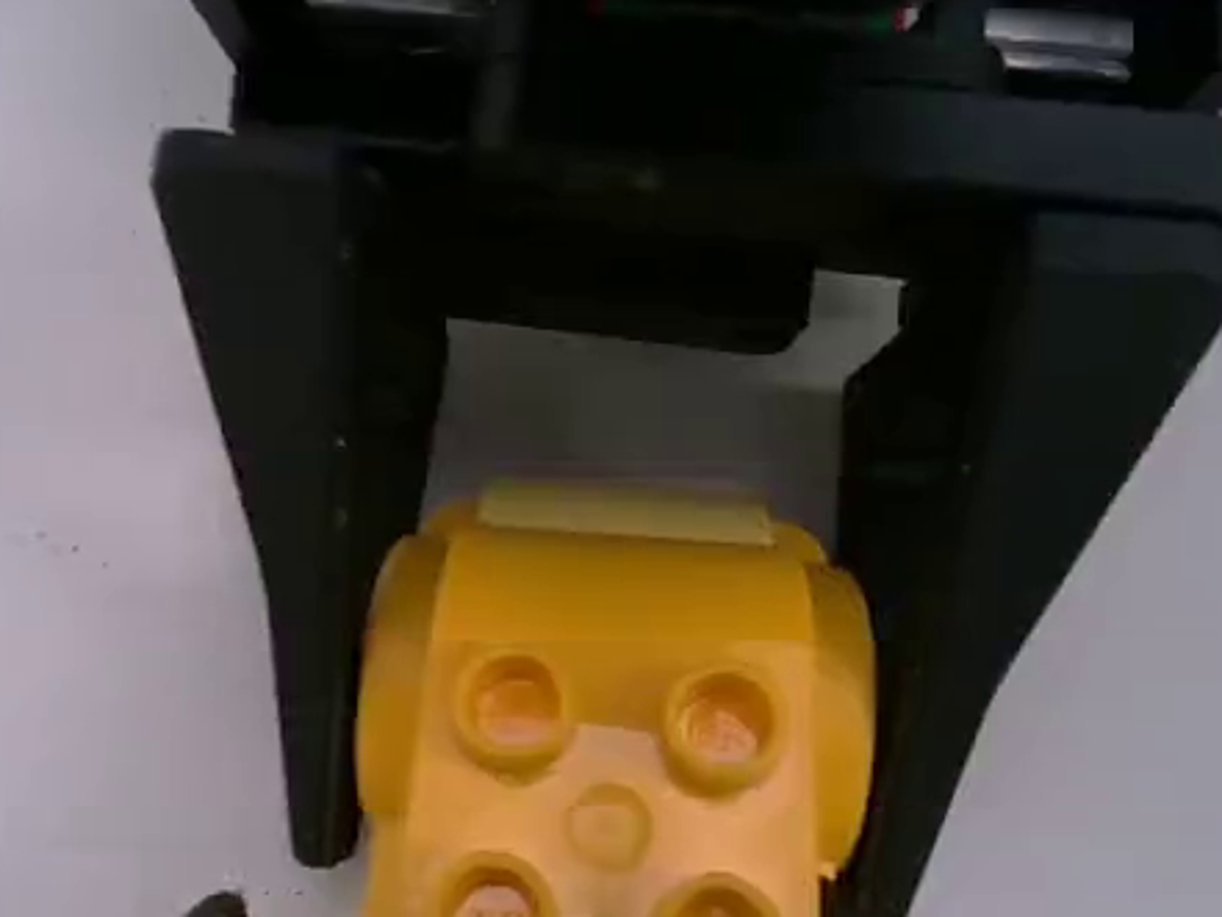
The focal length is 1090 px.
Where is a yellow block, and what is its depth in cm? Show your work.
Pixel: (616, 732)
Opposite edges: (374, 835), (819, 895)
Size in the image = √((819 − 374)² + (895 − 835)²) = 449 px
Real size ≈ 3.8 cm
Depth = focal length × real size ÷ size in the image = 1090 × 3.8 ÷ 449 = 9.2 cm
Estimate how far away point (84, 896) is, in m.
0.14
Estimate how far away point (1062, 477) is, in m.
0.10
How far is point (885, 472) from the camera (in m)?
0.14
